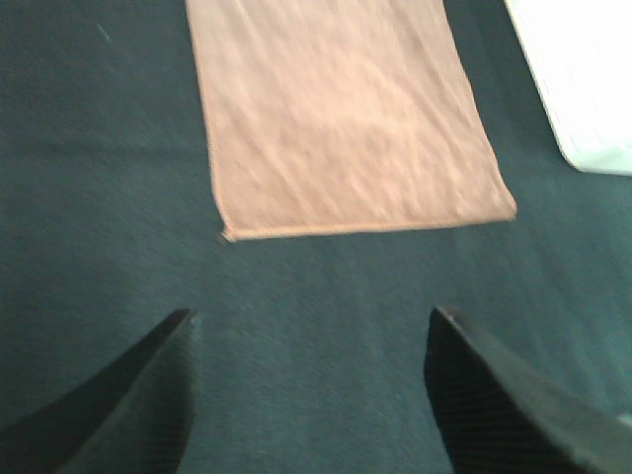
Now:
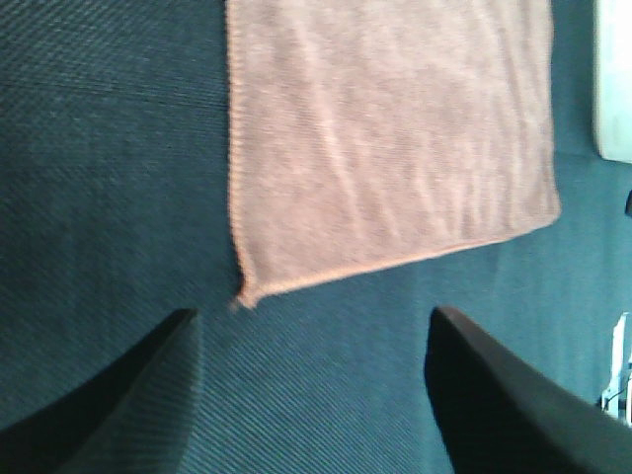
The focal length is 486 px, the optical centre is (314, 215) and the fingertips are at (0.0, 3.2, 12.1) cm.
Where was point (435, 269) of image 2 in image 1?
[383, 238]
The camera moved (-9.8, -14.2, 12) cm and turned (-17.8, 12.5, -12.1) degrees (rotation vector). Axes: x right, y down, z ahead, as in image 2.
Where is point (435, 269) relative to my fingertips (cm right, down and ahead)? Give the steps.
Same point in image 1: (383, 238)
Lens distortion: small
With the camera's turn undone = (383, 238) rotated by (17.8, -12.5, 12.1) degrees = (287, 88)
Shift in y = 88 - 269 = -181 px
Pixels from centre = 88 - 215 = -127 px
Depth = (focal length * move down - pixels from centre * move ahead) / shift = (486 * (-14.2) - (-127) * 12) / (-181) = (-6901.2 - (-1524)) / (-181) = -5377.2 / (-181) = 29.7 cm
Right of the camera = (x - centre x) * depth / focal length = (435 - 314) * 29.7 / 486 = 7.4 cm
Down from the camera = (y - centre y) * depth / focal length = (269 - 215) * 29.7 / 486 = 3.3 cm
Offset = (right, down, depth) - fingertips = (7.4, 3.3, 29.7) - (0.0, 3.2, 12.1) = (7.4, 0.1, 17.6) cm
Between the fingers? no
